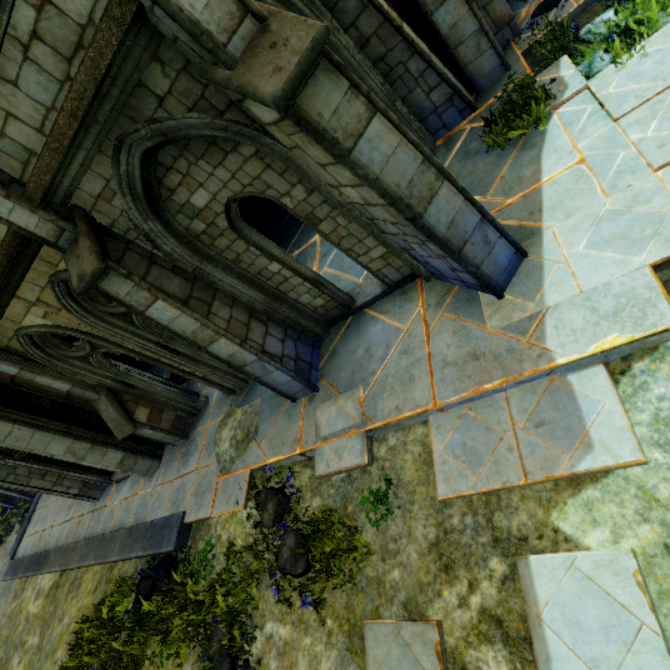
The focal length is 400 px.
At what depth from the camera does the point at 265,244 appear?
6.23 meters

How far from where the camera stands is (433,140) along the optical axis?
7.80 meters

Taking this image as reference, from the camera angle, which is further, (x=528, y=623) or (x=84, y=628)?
(x=84, y=628)

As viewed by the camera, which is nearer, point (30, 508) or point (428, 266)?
point (428, 266)

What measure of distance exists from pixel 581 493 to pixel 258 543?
5144mm

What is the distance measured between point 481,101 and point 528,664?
8.35m

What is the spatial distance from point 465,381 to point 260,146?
149 inches

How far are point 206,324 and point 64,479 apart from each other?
33.5 feet

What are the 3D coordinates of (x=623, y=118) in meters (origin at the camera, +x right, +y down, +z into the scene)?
(3.74, -2.82, 4.94)

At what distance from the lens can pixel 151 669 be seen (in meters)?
7.74

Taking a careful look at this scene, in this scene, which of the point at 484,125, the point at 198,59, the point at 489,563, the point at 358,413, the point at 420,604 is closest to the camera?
the point at 198,59

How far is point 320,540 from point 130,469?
23.6 feet

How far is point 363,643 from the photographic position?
4948 millimetres

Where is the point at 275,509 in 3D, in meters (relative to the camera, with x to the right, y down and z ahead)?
(-0.96, 2.83, 6.73)

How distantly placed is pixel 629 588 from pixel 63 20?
6886mm

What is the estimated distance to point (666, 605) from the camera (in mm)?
3142

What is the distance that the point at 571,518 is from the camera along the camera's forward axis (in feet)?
12.6

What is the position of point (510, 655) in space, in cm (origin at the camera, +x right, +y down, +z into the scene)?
(162, 293, 377)

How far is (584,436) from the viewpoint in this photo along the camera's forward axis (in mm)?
3941

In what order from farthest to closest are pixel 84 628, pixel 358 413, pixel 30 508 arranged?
pixel 30 508
pixel 84 628
pixel 358 413

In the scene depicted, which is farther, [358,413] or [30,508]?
[30,508]

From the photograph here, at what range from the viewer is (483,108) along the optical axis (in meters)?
7.25

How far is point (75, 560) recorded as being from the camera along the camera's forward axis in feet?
40.0
